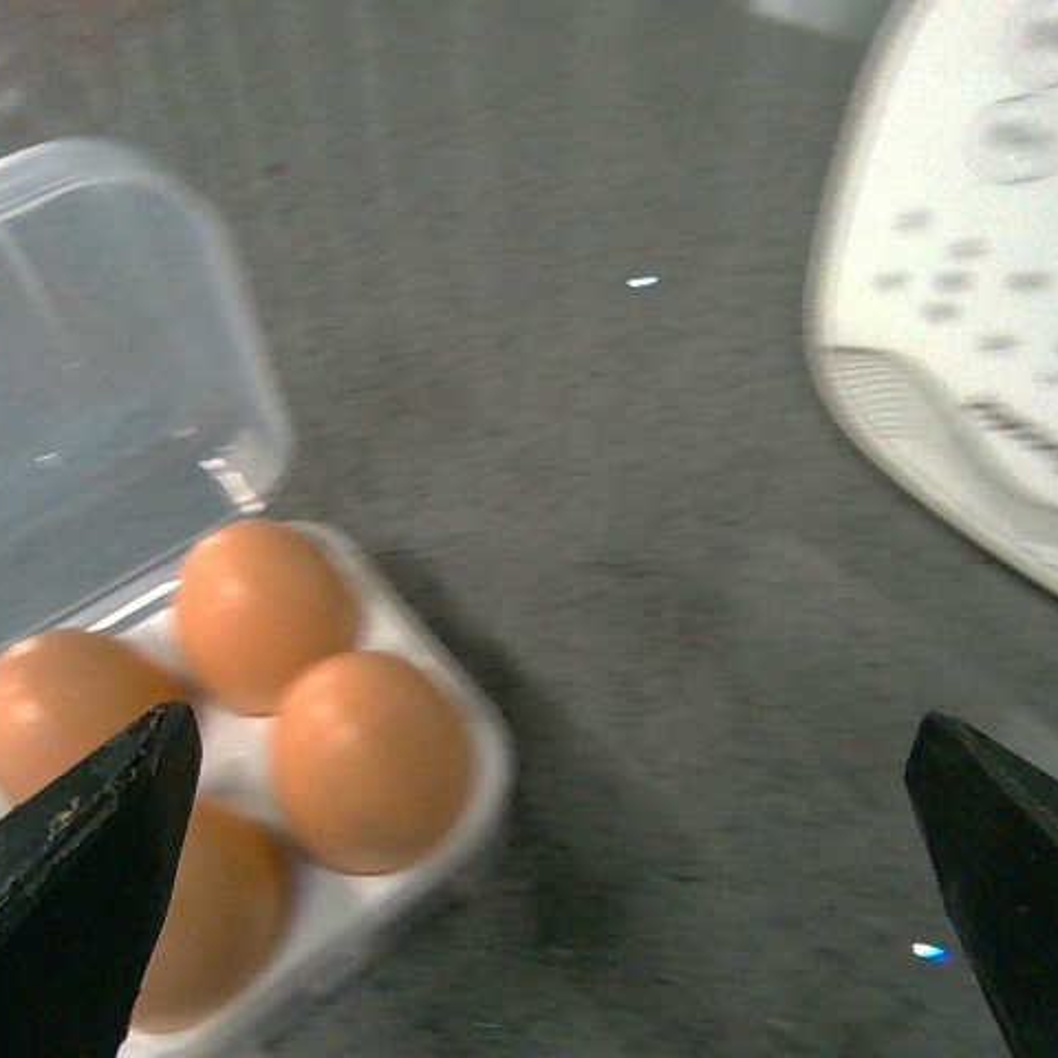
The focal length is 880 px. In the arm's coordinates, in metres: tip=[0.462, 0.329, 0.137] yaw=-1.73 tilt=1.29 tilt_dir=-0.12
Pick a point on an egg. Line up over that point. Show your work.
Egg: pixel (371, 743)
Spot straight below the gripper: (574, 1024)
Error right in the image ≈ -0.035 m
Error up in the image ≈ 0.035 m
Image right, in the arm's axes = (cos(yaw), sin(yaw)) = (cos(-1.73), sin(-1.73)) = (-0.159, -0.987)
Image up, in the arm's axes = (-sin(yaw), cos(yaw)) = (0.987, -0.159)
Move = error right × image right + error up × image up = -0.035 × (-0.159, -0.987) + 0.035 × (0.987, -0.159) = (0.040, 0.029) m
Target = tip + move = (0.462, 0.329) + (0.040, 0.029) = (0.502, 0.358) m
Distance to move = √(0.040² + 0.029²) = 0.049 m
Lined up before the move (within 0.02 m)? 0.049 ≥ 0.02, so no
